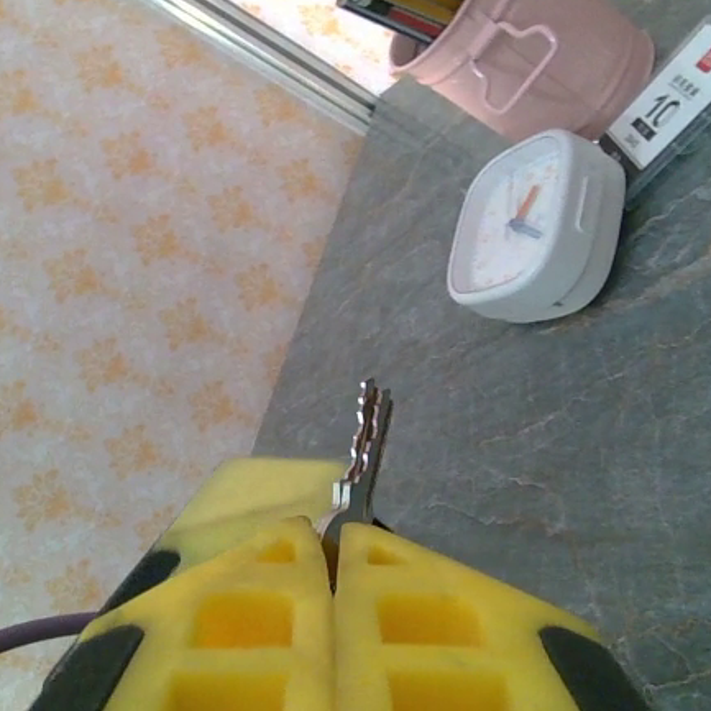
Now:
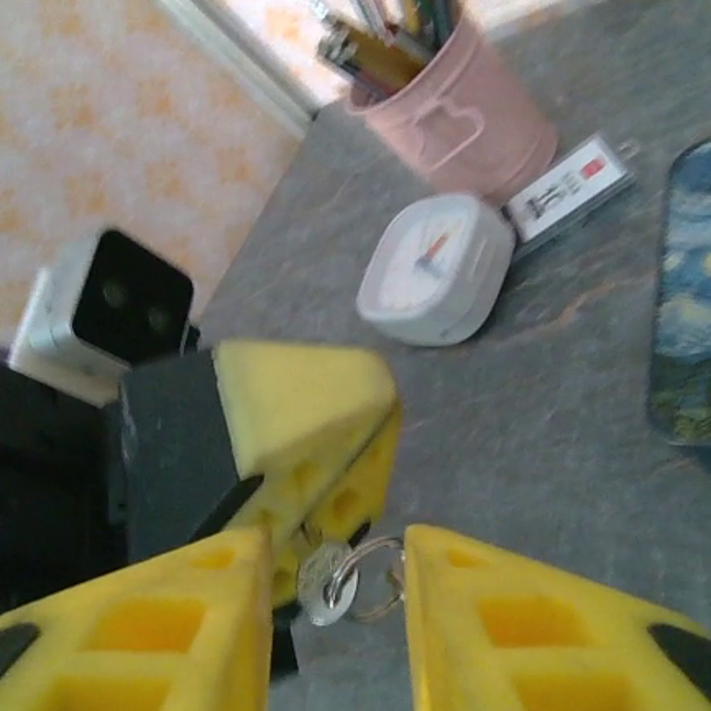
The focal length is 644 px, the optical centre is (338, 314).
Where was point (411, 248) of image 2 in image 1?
[499, 211]
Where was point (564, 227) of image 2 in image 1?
[687, 141]
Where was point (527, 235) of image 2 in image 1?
[641, 162]
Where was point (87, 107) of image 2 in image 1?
[142, 152]
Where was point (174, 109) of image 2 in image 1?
[228, 134]
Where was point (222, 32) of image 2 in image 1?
[260, 44]
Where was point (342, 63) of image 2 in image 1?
[367, 3]
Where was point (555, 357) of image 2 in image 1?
out of view
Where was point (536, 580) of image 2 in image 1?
on the gripper
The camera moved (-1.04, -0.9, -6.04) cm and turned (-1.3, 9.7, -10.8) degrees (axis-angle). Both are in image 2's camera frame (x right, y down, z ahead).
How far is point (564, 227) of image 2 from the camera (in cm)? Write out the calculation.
In image 1: (687, 141)
Lens distortion: small
Without the rotation = (687, 141) rotated by (1.3, -9.7, 10.8) degrees = (583, 193)
Parallax in y = 193 - 227 = -34 px
Pixels from centre = 193 - 314 = -121 px
Depth = (focal length * move down - pixels from centre * move ahead) / parallax = (644 * (-0.9) - (-121) * (-6.04)) / (-34) = (-579.6 - 730.84) / (-34) = -1310.44 / (-34) = 38.5 cm
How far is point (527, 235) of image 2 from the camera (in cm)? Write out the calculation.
In image 1: (641, 162)
Lens distortion: small
Without the rotation = (641, 162) rotated by (1.3, -9.7, 10.8) degrees = (541, 203)
Parallax in y = 203 - 235 = -32 px
Pixels from centre = 203 - 314 = -111 px
Depth = (focal length * move down - pixels from centre * move ahead) / parallax = (644 * (-0.9) - (-111) * (-6.04)) / (-32) = (-579.6 - 670.44) / (-32) = -1250.04 / (-32) = 39.1 cm
